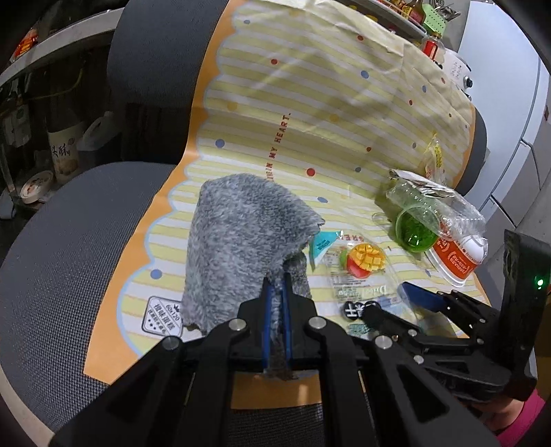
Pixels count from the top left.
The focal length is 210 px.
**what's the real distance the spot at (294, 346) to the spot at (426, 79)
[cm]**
It comes to 46.8 centimetres.

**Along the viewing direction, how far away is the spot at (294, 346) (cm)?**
The camera is 7.0 centimetres from the spot at (294, 346).

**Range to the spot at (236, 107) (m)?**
Approximately 0.269 metres.

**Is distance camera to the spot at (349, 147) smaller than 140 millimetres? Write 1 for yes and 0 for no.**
0

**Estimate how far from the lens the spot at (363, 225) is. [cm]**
It's roughly 28.1 centimetres from the lens.

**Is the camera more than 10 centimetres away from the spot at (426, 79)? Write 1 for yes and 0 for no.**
1

